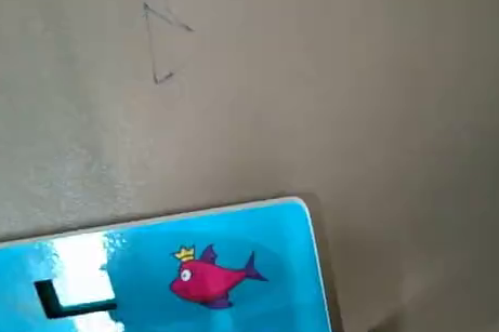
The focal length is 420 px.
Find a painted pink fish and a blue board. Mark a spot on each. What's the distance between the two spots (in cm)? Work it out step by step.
Painted pink fish: pixel (209, 275), depth ≈ 13.7 cm
Blue board: pixel (200, 240), depth ≈ 13.4 cm
Offset in the image plane ≈ 1.2 cm
Depth offset = 13.7 − 13.4 = 0.3 cm
Distance = √(offset in the image plane² + depth offset²) = √(1.2² + 0.3²) = 1.2 cm
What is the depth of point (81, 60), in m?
0.123
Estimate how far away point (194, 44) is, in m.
0.121
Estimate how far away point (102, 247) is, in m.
0.136
